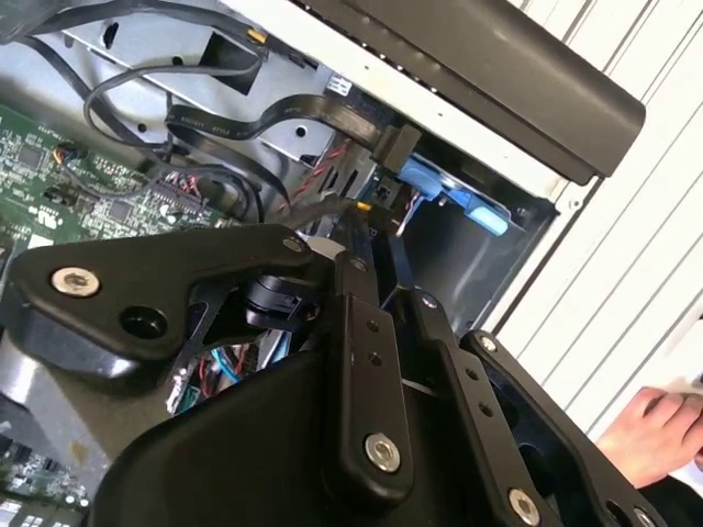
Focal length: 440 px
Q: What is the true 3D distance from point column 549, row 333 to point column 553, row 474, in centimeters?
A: ~30.6 centimeters
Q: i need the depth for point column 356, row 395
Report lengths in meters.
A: ~0.074 meters
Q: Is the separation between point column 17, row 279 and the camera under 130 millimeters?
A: yes
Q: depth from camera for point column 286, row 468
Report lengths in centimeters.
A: ~6.5 centimeters
